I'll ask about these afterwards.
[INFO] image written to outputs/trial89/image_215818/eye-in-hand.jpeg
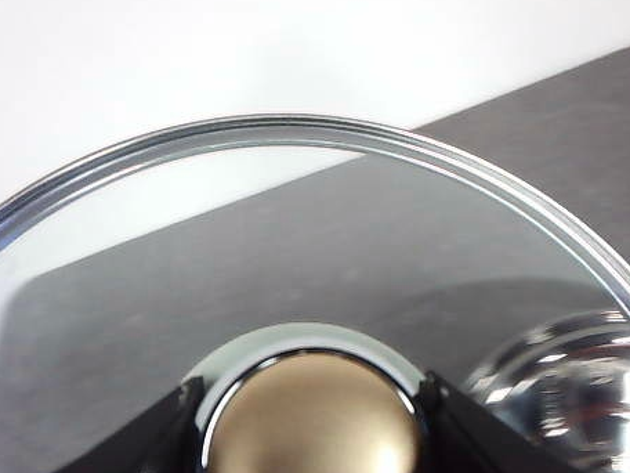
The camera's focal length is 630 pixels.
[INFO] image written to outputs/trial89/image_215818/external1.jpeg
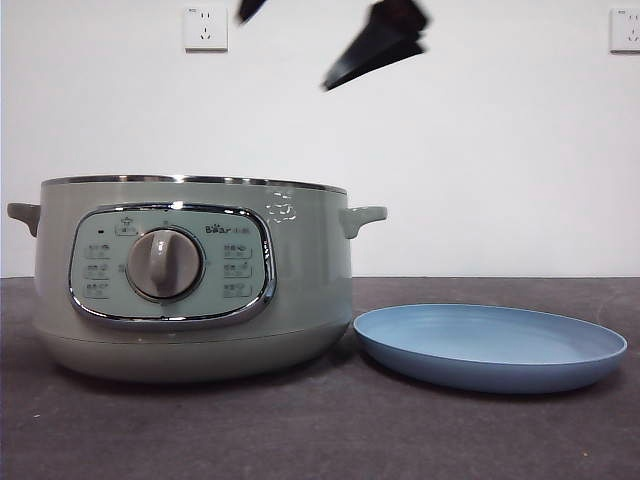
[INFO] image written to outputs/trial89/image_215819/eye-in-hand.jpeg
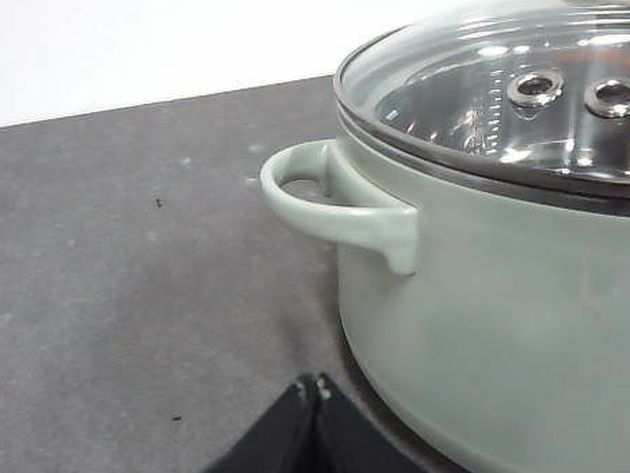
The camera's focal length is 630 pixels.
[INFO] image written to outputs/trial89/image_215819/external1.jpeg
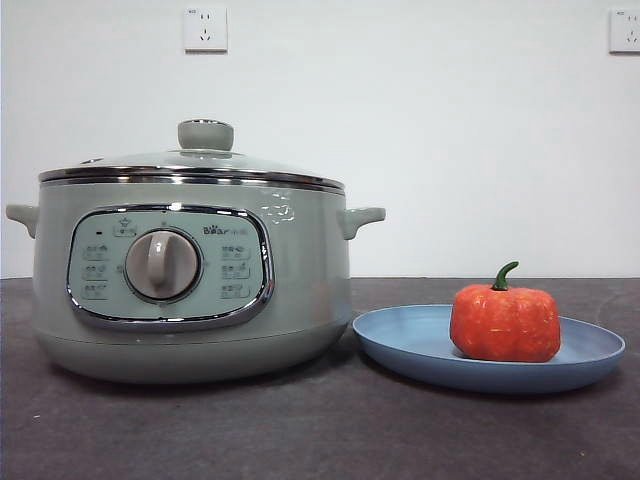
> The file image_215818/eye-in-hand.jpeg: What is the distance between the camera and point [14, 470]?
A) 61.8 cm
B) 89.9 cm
A) 61.8 cm
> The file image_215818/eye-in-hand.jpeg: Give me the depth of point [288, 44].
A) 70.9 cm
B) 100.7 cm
A) 70.9 cm
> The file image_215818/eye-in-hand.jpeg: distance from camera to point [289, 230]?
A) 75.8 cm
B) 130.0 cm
A) 75.8 cm
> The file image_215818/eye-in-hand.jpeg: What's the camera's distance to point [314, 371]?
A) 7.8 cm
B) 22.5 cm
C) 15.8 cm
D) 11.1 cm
D) 11.1 cm
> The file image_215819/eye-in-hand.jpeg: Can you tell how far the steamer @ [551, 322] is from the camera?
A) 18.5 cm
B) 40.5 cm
A) 18.5 cm
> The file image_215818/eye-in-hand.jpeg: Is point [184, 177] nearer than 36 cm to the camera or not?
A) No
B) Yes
A) No
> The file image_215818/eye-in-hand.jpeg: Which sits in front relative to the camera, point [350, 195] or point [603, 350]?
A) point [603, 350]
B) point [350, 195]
A) point [603, 350]
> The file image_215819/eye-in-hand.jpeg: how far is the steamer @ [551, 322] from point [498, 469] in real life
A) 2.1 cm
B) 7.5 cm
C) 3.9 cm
B) 7.5 cm
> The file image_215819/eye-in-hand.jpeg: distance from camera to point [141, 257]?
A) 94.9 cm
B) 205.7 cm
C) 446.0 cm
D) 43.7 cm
D) 43.7 cm
